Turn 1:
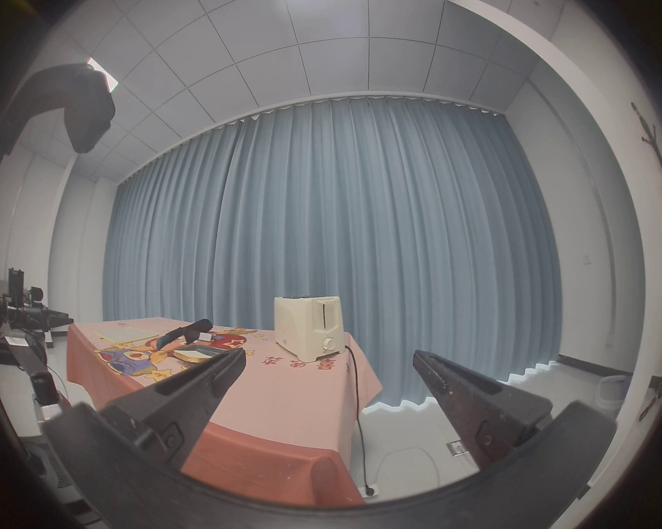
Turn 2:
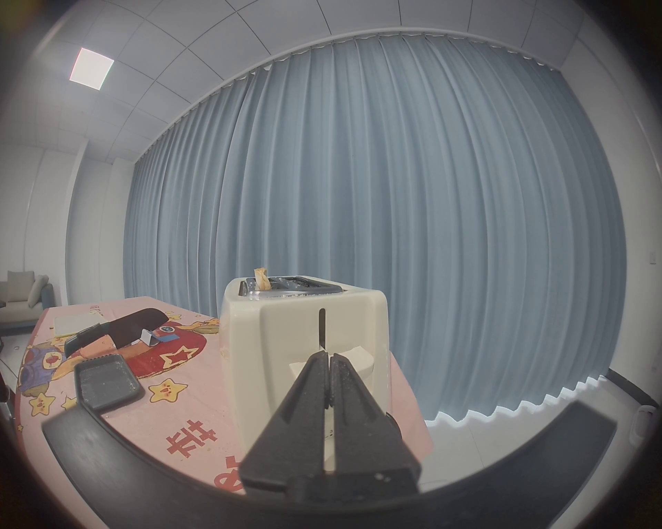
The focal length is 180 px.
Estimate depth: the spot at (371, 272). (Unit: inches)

31.1 inches.

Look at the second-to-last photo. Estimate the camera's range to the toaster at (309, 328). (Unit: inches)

16.4 inches.

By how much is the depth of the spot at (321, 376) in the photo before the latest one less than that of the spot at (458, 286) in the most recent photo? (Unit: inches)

13.9 inches.

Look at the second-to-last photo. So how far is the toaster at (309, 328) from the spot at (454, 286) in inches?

40.7 inches.

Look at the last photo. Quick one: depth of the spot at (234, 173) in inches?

40.3 inches.

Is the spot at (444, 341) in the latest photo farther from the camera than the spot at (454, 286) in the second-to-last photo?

No.

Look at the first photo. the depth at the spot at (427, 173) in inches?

42.2 inches.

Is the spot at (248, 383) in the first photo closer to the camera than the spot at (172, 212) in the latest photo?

Yes.

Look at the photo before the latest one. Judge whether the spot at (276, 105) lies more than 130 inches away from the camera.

No.

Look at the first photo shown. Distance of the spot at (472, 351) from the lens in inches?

38.1 inches.

